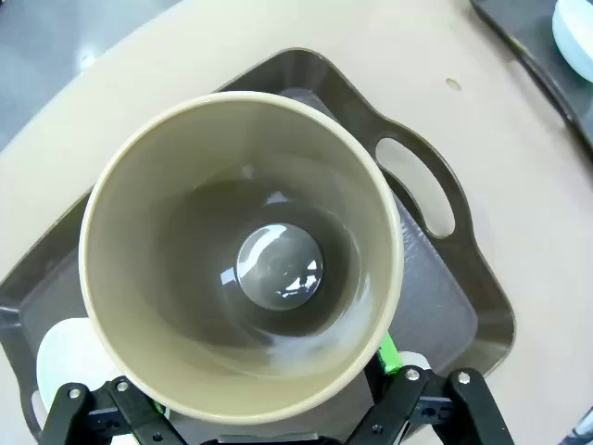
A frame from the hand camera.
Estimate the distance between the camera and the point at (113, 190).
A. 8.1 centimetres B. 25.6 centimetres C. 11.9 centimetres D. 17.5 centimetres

A

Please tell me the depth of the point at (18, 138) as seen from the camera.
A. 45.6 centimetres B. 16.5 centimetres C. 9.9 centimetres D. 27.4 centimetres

D

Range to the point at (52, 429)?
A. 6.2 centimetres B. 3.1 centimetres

A

